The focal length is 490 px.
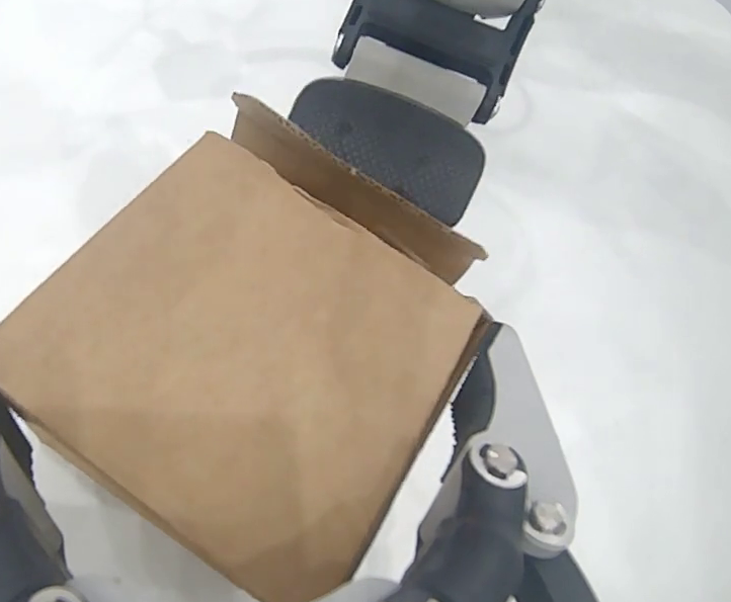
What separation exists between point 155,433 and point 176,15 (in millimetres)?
254

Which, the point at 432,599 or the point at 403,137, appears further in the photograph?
the point at 403,137

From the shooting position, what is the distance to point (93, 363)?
0.078m

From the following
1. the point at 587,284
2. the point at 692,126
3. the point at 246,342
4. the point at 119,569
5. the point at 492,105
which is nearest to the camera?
the point at 246,342

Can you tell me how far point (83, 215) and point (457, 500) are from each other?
16.8cm

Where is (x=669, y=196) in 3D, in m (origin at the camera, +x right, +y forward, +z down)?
(0.175, 0.326, -0.061)

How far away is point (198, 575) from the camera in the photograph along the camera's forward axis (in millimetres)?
137

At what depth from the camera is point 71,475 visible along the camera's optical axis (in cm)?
13.3

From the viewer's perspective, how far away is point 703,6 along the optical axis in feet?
1.635

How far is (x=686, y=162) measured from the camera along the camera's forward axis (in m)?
0.352

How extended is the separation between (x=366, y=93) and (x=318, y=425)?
96mm

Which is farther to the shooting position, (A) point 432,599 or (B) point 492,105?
(B) point 492,105

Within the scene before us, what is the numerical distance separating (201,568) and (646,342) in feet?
0.736

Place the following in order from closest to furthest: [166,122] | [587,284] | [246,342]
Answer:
[246,342], [166,122], [587,284]

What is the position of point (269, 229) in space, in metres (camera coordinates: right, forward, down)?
(-0.021, 0.105, -0.016)

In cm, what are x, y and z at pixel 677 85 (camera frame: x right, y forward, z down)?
(22.3, 39.9, -15.5)

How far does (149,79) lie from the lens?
0.218 metres

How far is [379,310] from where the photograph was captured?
4.22 inches

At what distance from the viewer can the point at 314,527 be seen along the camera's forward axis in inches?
3.38

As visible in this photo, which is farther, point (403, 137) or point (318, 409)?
point (403, 137)

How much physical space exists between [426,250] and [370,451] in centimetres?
5.5

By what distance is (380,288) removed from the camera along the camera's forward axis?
109mm

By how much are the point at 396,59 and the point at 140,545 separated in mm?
161
